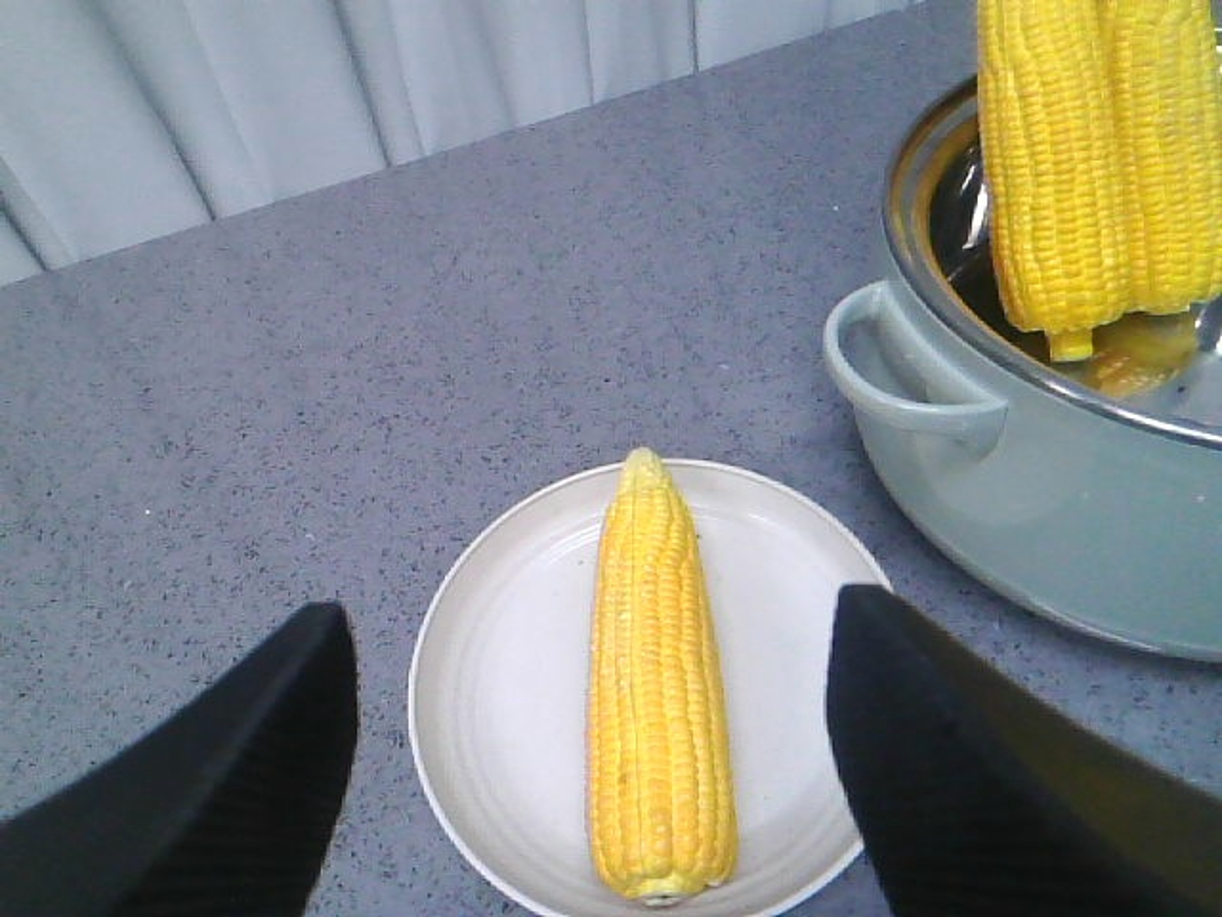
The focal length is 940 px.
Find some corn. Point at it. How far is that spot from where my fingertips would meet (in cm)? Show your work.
Where the fingertips would meet: pixel (591, 651), depth ≈ 12.0 cm
Corn: pixel (663, 830), depth ≈ 30.7 cm
Ahead = object depth - fingertip depth = 30.7 - 12.0 = 18.7 cm
Right of the fingertips ≈ 2.4 cm
Down from the fingertips ≈ 10.4 cm
Total distance = sqrt(ahead^2 + right^2 + down^2) = sqrt(18.7^2 + 2.4^2 + 10.4^2) = 21.5 cm
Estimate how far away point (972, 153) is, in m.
0.409
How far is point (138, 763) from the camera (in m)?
0.081
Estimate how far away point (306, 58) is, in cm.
62.2
